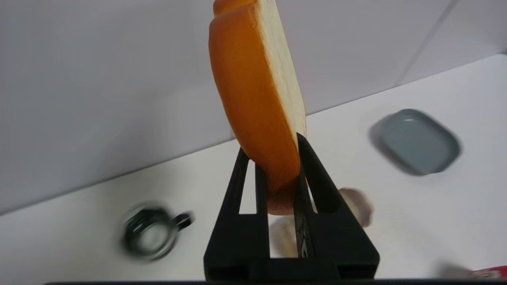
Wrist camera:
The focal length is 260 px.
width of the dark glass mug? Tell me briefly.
7.4 cm or so.
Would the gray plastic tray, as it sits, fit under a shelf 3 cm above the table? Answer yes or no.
Yes
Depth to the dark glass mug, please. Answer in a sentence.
It's about 35.4 cm away.
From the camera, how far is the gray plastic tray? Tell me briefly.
Maybe 49.1 cm.
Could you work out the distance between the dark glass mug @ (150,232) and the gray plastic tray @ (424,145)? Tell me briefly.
Straight line: 50.8 cm.
